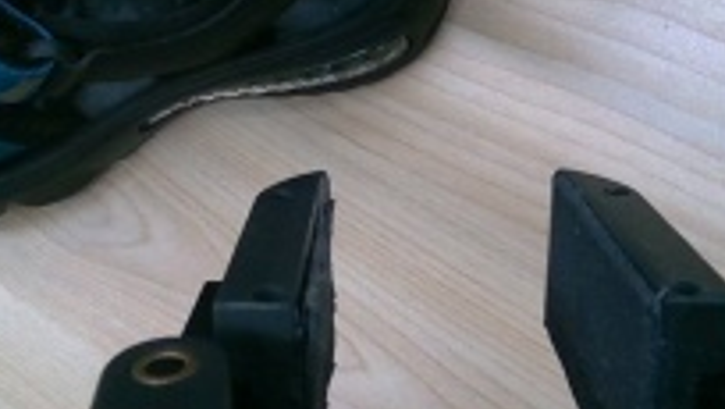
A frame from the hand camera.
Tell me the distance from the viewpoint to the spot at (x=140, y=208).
Its depth is about 0.235 meters.

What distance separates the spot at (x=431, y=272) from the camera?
That's 0.217 meters.

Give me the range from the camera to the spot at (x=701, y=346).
Somewhere near 0.072 meters.

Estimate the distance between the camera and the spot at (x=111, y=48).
Roughly 0.167 meters.

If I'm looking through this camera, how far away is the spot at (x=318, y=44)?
Approximately 0.200 meters.

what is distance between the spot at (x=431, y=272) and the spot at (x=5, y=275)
roughly 0.132 meters

